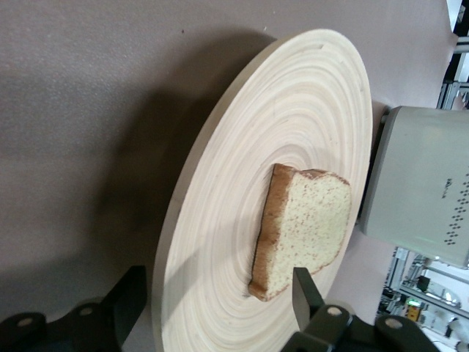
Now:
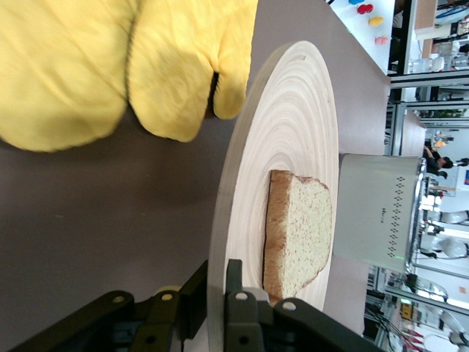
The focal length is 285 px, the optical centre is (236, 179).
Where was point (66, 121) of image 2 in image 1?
out of view
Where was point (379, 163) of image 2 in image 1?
[452, 118]
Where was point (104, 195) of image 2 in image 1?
out of view
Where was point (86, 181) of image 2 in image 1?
out of view
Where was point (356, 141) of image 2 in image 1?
[409, 102]
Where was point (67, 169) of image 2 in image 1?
out of view
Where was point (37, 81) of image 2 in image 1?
out of view
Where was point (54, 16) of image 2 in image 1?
out of view
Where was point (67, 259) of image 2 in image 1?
out of view
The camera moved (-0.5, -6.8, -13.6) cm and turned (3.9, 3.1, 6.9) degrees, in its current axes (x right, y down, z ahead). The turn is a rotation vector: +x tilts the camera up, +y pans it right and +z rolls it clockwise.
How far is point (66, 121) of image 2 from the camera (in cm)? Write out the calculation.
In image 1: out of view, so can't triangulate
Depth by eye ~ 16.8 cm
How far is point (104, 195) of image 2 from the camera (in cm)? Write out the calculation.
In image 1: out of view, so can't triangulate
Depth by eye ~ 21.2 cm
